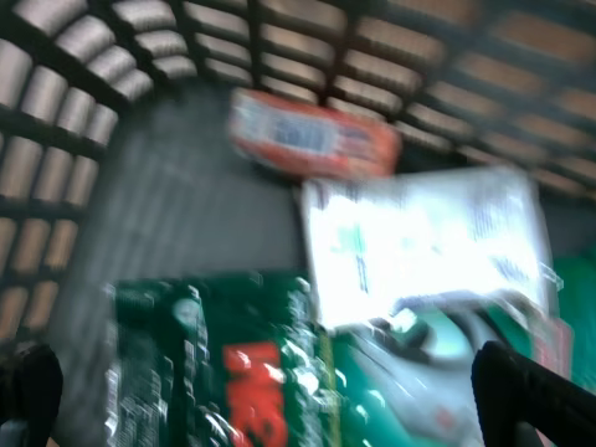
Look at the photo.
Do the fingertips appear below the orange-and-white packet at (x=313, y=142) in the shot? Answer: yes
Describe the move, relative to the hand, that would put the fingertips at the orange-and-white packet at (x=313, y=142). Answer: right 2.0 centimetres, then up 2.6 centimetres, then forward 10.7 centimetres
